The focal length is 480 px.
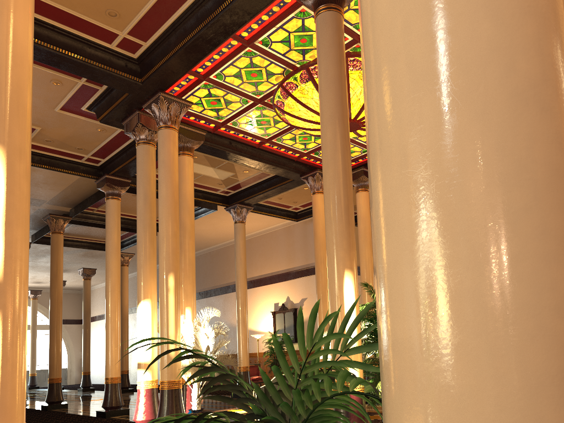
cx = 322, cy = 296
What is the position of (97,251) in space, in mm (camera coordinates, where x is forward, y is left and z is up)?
(21761, 10140, 2038)

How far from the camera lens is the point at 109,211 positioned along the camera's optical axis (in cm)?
1194

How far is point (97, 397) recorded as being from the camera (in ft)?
59.8

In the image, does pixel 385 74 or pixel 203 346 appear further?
pixel 203 346

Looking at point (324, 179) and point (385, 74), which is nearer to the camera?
point (385, 74)

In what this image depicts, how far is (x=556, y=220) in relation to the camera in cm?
67

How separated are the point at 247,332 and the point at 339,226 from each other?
958cm

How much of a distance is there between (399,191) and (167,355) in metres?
7.84

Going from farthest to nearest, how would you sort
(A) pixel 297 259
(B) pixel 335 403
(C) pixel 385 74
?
(A) pixel 297 259
(B) pixel 335 403
(C) pixel 385 74

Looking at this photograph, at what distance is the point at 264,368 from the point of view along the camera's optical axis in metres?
19.1

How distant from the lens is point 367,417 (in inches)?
48.9

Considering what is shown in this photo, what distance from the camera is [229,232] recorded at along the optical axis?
64.6 feet

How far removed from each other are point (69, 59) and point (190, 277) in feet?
13.4

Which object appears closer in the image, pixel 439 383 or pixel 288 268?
pixel 439 383

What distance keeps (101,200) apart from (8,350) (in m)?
13.0

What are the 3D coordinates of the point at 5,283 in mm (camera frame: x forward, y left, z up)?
(2965, 1949, 80)

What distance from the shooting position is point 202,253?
2264cm

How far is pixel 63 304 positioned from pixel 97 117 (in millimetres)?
26380

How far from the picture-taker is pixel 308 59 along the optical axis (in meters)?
8.13

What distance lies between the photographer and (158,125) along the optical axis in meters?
8.54

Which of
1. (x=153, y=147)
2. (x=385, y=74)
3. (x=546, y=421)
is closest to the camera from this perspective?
(x=546, y=421)

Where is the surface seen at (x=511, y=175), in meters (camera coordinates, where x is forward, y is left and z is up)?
(0.67, -0.26, 0.17)

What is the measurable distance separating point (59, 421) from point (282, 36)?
9.46 metres
